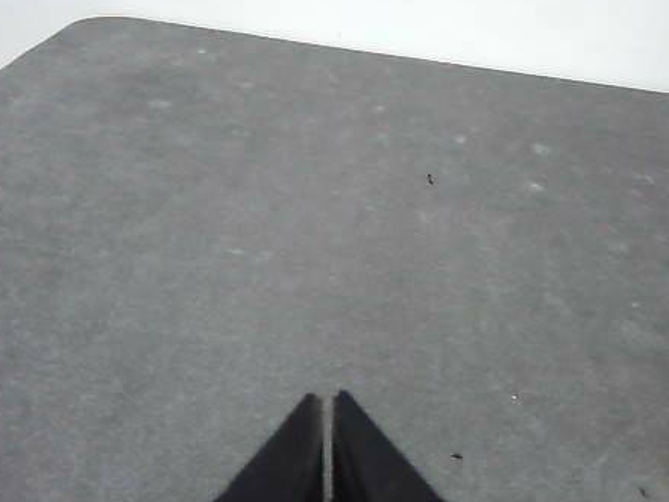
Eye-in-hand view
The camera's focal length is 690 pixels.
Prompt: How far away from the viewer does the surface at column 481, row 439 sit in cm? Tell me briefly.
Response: Depth: 28.7 centimeters.

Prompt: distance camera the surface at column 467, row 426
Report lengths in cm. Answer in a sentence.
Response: I'd say 29.2 centimeters.

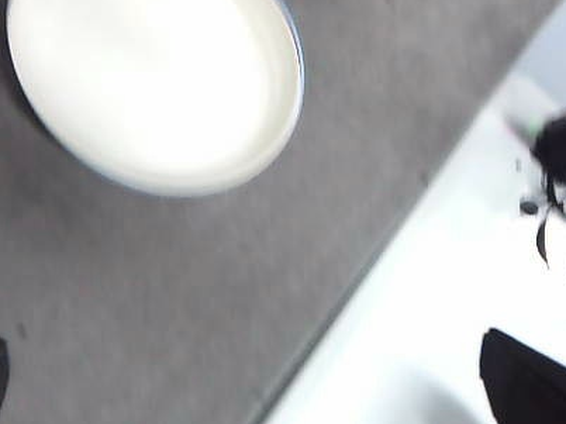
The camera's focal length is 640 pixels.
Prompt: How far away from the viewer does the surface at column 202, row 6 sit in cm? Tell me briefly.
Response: Depth: 47.2 centimeters.

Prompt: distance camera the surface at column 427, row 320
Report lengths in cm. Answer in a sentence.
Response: I'd say 49.6 centimeters.

